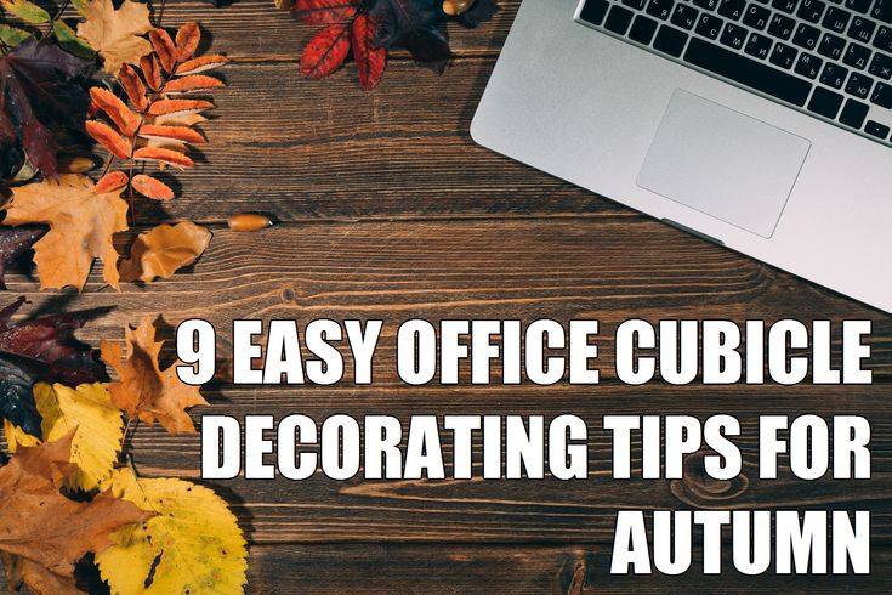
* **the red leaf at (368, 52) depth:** 80.5cm
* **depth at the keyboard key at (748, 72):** 75.6cm
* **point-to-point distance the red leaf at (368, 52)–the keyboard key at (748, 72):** 27.3cm
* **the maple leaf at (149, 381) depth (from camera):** 82.2cm
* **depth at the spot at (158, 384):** 82.4cm
